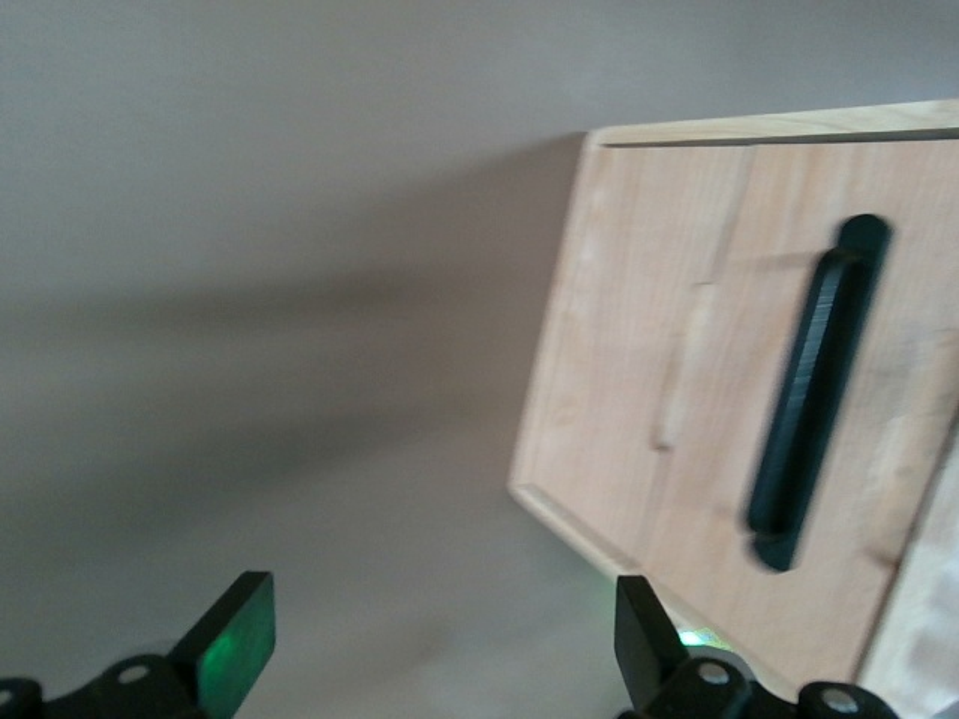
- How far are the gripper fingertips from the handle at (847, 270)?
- Around 249 mm
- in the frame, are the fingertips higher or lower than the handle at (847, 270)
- Lower
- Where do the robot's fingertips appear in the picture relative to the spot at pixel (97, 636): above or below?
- Above
